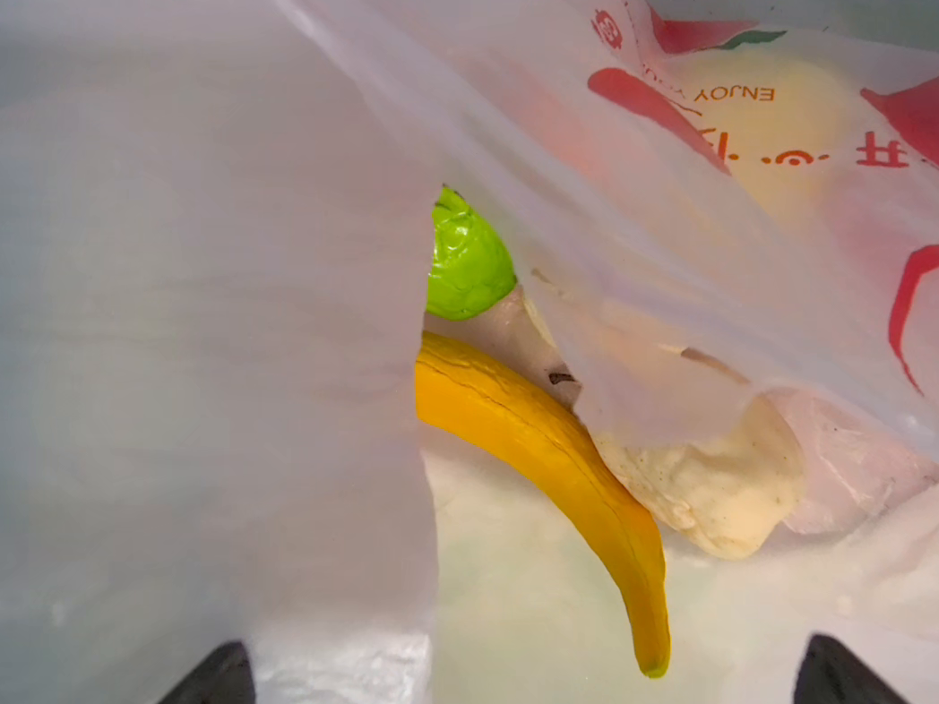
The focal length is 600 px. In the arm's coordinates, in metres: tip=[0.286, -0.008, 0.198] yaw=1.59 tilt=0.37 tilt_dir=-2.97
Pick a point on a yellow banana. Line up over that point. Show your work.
Yellow banana: pixel (476, 396)
Spot straight below the gripper: (540, 389)
Error right in the picture ~ -0.028 m
Error up in the picture ~ 0.000 m
Picture right, in the arm's axes = (cos(yaw), sin(yaw)) = (cos(1.59), sin(1.59)) = (-0.019, 1.000)
Picture up, in the arm's axes = (-sin(yaw), cos(yaw)) = (-1.000, -0.019)
Move = error right * picture right + error up * picture up = -0.028 * (-0.019, 1.000) + 0.000 * (-1.000, -0.019) = (0.001, -0.028) m
Target = tip + move = (0.286, -0.008) + (0.001, -0.028) = (0.287, -0.036) m
Length of the move = sqrt(0.001**2 + (-0.028)**2) = 0.028 m
Lined up before moving (within 0.02 m)? 0.028 >= 0.02, so no
